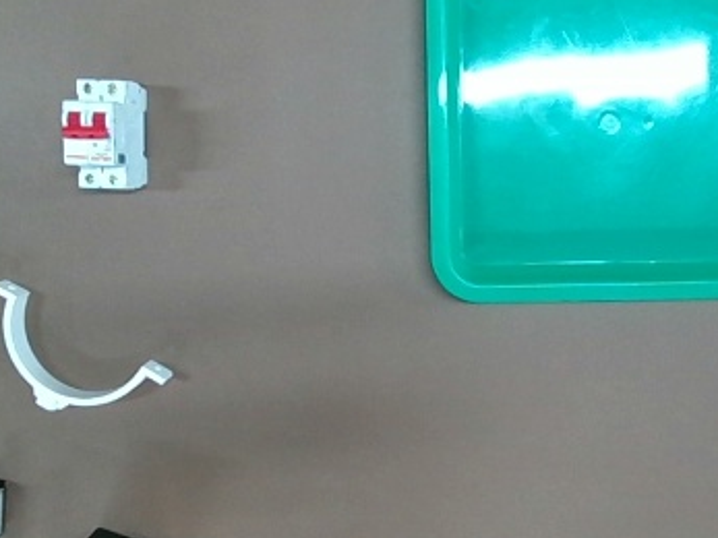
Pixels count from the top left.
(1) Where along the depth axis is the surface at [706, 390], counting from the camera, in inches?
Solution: It's about 24.1in away.
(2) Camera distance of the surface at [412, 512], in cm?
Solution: 65.1cm.
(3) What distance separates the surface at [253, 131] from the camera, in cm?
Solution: 62.4cm or so.
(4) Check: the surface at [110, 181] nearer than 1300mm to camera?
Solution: Yes.
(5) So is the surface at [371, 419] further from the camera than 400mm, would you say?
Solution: Yes.
